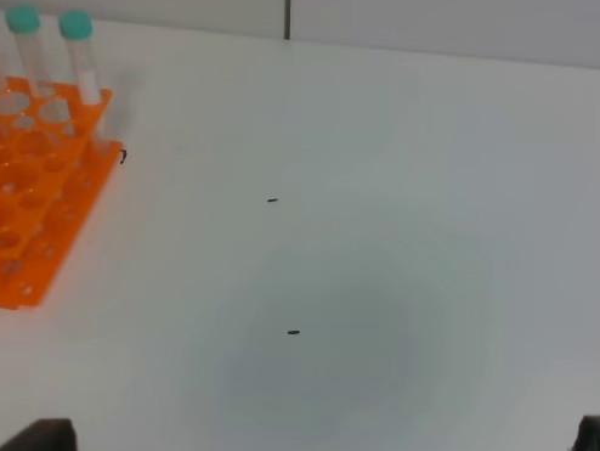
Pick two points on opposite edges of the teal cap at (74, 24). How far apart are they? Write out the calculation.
Real size: about 2.0 cm
Endpoints: (58, 24), (91, 24)
Size in pixels = 91 - 58 = 33 px
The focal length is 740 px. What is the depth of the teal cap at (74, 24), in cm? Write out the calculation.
Depth = focal length * real size / size in pixels = 740 * 2.0 / 33 = 44.8 cm
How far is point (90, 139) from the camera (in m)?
0.532
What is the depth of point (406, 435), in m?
0.425
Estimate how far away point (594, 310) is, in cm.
48.9
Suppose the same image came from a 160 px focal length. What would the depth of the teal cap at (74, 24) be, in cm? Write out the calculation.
Depth = focal length * real size / size in pixels = 160 * 2.0 / 33 = 9.7 cm
